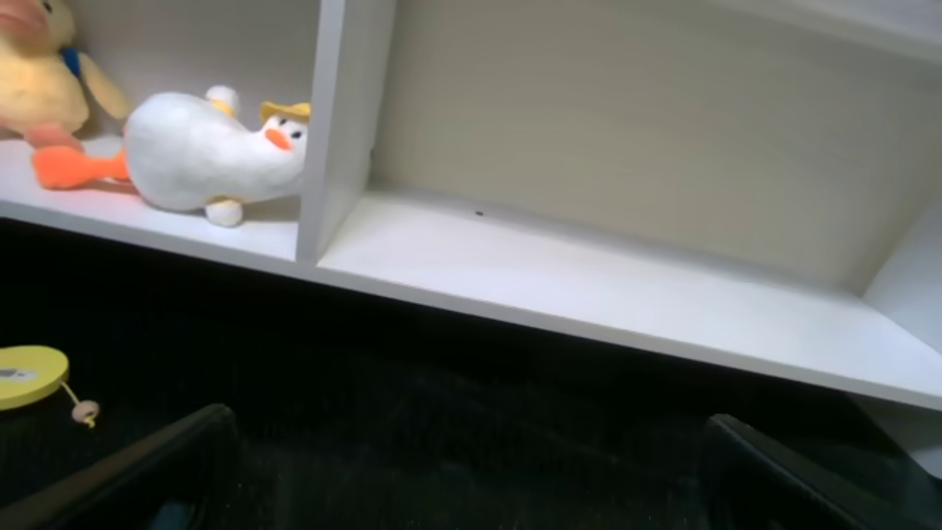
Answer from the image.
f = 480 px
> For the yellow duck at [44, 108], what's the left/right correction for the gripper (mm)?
322 to the left
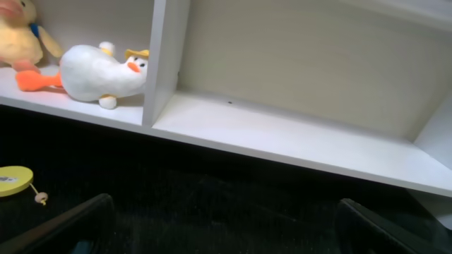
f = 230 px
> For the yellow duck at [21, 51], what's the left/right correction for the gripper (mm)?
322 to the left
